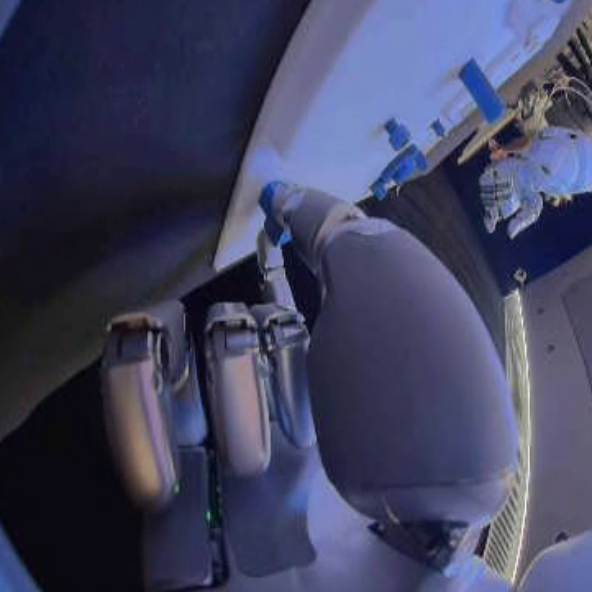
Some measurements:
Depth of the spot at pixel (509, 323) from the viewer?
1697 mm
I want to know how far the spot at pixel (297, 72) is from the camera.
65 mm
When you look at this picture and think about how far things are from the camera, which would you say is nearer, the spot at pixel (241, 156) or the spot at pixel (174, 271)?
the spot at pixel (241, 156)
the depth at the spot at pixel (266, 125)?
85 mm
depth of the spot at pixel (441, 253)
1277 mm
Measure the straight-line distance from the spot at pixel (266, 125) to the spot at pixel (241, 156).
21 mm
